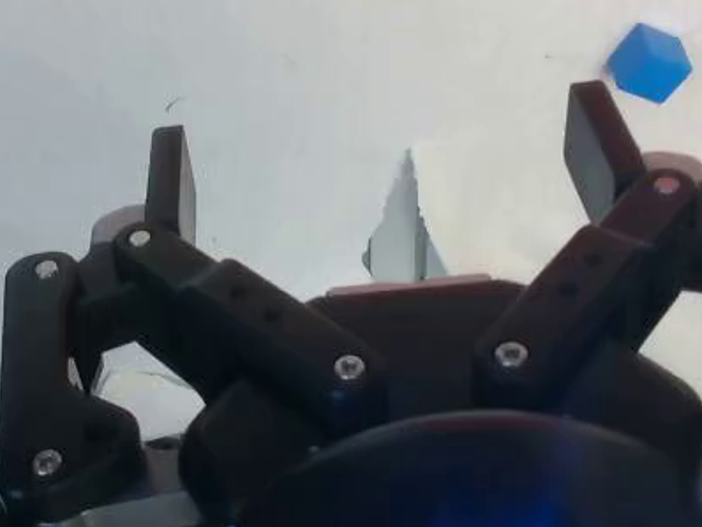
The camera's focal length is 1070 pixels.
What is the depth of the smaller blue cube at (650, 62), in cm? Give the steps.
Physical size ≈ 4.1 cm
Edge pixels: (627, 91), (673, 36)
Apparent size = √((673 − 627)² + (91 − 36)²) = 72 px
Depth = focal length × physical size ÷ apparent size = 1070 × 4.1 ÷ 72 = 60.9 cm
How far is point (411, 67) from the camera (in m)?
0.642
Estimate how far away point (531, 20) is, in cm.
61.5
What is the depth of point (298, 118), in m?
0.674
